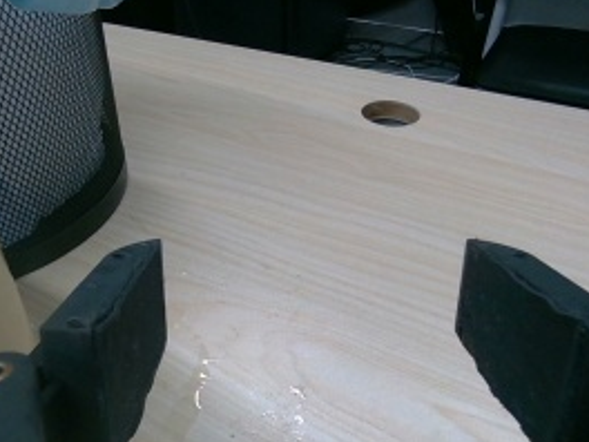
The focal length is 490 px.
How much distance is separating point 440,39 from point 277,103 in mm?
2089

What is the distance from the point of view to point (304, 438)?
19.7 cm

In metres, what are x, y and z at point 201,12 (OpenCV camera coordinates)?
(-0.336, -0.752, 1.756)

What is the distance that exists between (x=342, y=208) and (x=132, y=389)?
0.831ft

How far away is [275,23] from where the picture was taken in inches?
69.00

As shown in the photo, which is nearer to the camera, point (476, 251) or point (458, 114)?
point (476, 251)

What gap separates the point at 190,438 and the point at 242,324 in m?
0.06

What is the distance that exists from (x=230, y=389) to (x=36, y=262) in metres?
0.14

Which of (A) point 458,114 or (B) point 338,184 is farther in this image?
(A) point 458,114

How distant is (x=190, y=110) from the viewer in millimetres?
433

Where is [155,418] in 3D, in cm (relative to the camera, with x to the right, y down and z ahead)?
(-6.0, 8.4, 20.1)

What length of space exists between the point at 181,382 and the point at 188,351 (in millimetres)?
18

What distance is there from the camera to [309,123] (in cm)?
41.5

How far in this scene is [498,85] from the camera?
1.05m

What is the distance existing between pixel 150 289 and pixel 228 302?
16.7cm

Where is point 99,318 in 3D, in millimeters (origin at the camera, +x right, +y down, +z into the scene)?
(-28, 14, 68)

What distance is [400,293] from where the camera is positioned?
0.26m

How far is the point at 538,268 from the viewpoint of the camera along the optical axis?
8.8 cm

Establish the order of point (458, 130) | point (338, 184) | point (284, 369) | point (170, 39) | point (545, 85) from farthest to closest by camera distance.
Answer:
point (545, 85) → point (170, 39) → point (458, 130) → point (338, 184) → point (284, 369)

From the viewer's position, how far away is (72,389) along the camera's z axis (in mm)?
65

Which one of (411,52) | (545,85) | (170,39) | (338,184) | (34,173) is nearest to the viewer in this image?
(34,173)

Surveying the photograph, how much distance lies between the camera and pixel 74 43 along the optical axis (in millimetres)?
258

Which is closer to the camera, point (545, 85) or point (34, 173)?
point (34, 173)
